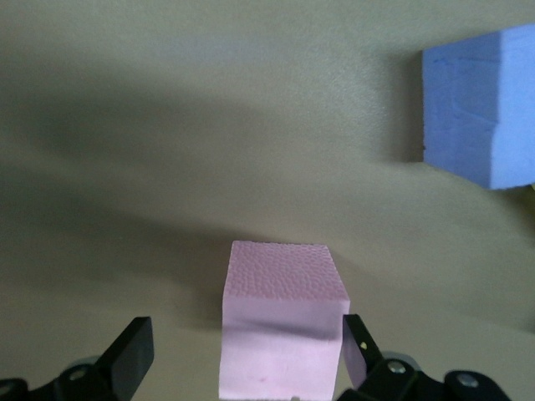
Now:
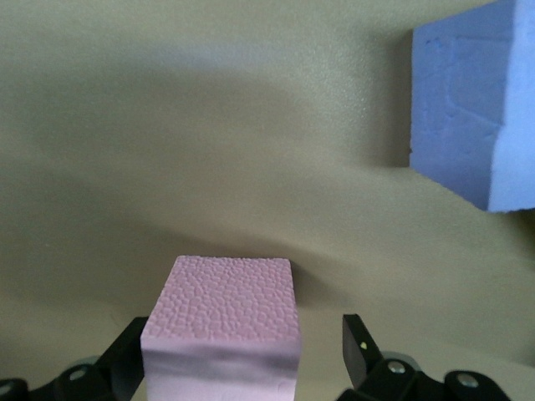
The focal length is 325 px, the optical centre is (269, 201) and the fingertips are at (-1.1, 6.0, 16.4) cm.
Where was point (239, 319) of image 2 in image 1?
[297, 286]
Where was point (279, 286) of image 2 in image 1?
[324, 264]
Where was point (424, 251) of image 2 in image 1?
[438, 233]
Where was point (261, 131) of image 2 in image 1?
[301, 136]
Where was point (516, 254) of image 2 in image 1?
[517, 233]
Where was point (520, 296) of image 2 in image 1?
[523, 271]
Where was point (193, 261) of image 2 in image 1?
[247, 245]
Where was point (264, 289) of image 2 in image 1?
[312, 266]
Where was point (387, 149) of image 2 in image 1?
[404, 148]
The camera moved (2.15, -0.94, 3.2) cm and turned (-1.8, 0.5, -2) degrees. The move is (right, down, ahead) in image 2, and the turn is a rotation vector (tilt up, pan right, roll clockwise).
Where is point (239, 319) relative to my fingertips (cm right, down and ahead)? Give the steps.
Same point in image 1: (297, 286)
Lens distortion: small
Without the rotation = (297, 286) rotated by (1.8, -0.5, 2) degrees = (291, 276)
Shift in x = 291 - 239 = 52 px
Pixels from centre = 291 - 269 = 22 px
Depth = (focal length · move right - pixels from centre · move ahead) / shift = (325 · 2.15 - 22 · 3.2) / 52 = (698.75 - 70.4) / 52 = 628.35 / 52 = 12.1 cm
Right of the camera = (x - centre x) · depth / focal length = (239 - 269) · 12.1 / 325 = -1.1 cm
Down from the camera = (y - centre y) · depth / focal length = (319 - 201) · 12.1 / 325 = 4.4 cm
Offset = (right, down, depth) - fingertips = (-1.1, 4.4, 12.1) - (-1.1, 6.0, 16.4) = (0.0, -1.6, -4.3) cm
Would the fingertips close on that exact spot? no
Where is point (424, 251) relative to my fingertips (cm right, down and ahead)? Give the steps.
Same point in image 1: (438, 233)
Lens distortion: small
Without the rotation = (438, 233) rotated by (1.8, -0.5, 2) degrees = (433, 228)
Shift in y = 228 - 251 = -23 px
Pixels from centre = 228 - 201 = 27 px
Depth = (focal length · move down - pixels from centre · move ahead) / shift = (325 · (-0.94) - 27 · 3.2) / (-23) = (-305.5 - 86.4) / (-23) = -391.9 / (-23) = 17.0 cm
Right of the camera = (x - centre x) · depth / focal length = (424 - 269) · 17.0 / 325 = 8.1 cm
Down from the camera = (y - centre y) · depth / focal length = (251 - 201) · 17.0 / 325 = 2.6 cm
Offset = (right, down, depth) - fingertips = (8.1, 2.6, 17.0) - (-1.1, 6.0, 16.4) = (9.2, -3.4, 0.6) cm
Would the fingertips close on that exact spot? no
